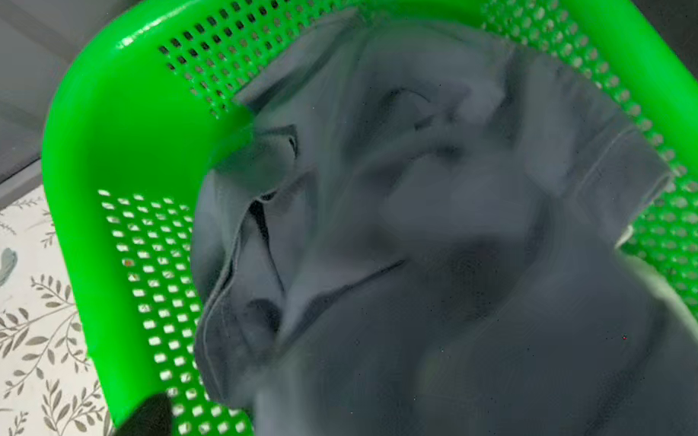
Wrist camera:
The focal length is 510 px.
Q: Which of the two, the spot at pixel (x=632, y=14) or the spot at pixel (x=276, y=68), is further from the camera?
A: the spot at pixel (x=276, y=68)
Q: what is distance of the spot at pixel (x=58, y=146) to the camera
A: 242 millimeters
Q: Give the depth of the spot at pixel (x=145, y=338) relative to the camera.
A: 231 millimeters
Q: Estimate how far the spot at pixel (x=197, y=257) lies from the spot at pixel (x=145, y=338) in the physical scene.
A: 52 millimeters
